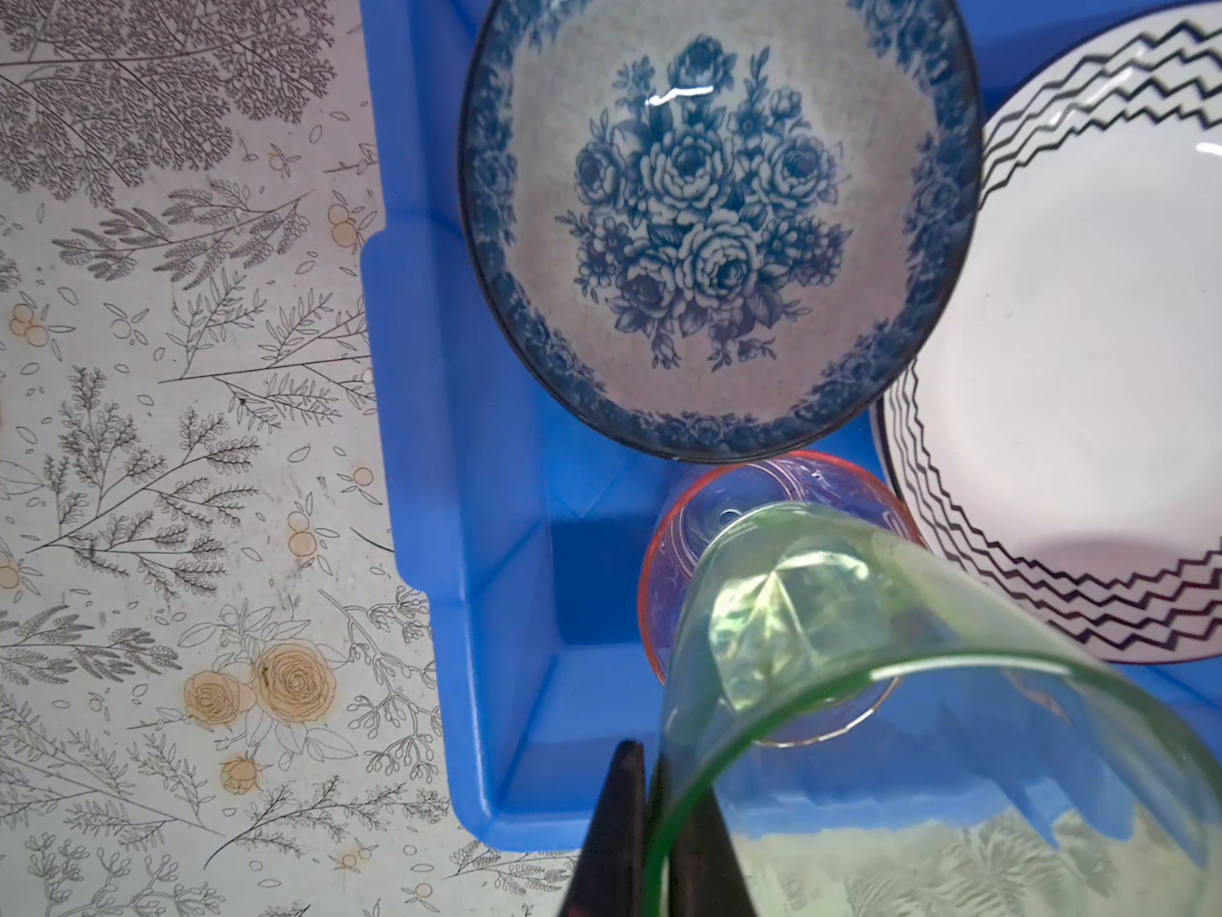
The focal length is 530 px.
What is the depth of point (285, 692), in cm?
25.8
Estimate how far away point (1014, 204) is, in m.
0.20
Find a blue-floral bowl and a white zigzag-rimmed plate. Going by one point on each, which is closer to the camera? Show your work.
Blue-floral bowl: at (719, 129), depth ≈ 15.4 cm
White zigzag-rimmed plate: at (1164, 406), depth ≈ 21.7 cm
Depths: 15.4 < 21.7
Closer: blue-floral bowl
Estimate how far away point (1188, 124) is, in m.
0.19
